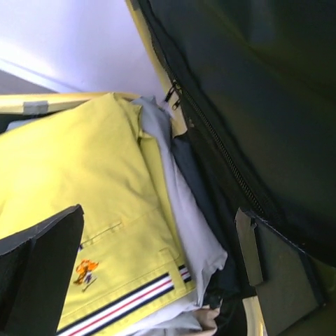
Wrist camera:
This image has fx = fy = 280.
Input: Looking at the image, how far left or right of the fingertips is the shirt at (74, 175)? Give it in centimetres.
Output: left 10.3 cm
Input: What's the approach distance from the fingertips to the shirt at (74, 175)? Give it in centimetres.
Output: 11.2 cm
